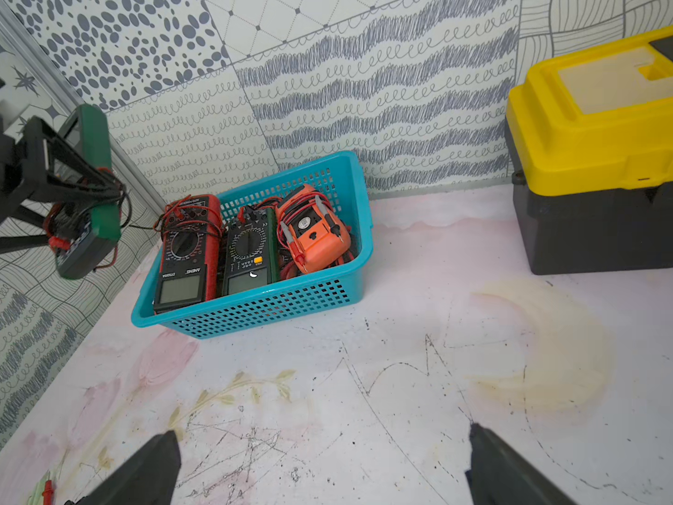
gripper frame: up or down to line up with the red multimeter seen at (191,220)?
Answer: down
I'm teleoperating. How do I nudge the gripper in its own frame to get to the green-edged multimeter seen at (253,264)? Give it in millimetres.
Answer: left by 98, down by 107, forward by 349
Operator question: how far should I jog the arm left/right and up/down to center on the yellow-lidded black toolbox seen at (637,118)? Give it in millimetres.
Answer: right by 244, up by 79
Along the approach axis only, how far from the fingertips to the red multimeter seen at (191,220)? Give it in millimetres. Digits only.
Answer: 392
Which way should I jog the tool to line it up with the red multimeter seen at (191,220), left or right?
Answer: left
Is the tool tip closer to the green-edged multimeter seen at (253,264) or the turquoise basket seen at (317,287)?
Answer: turquoise basket
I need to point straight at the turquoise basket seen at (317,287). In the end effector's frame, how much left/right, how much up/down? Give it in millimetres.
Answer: left by 3, down by 105
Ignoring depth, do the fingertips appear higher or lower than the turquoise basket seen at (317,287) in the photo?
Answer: lower
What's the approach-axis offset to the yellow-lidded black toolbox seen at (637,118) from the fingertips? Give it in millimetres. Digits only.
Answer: 201
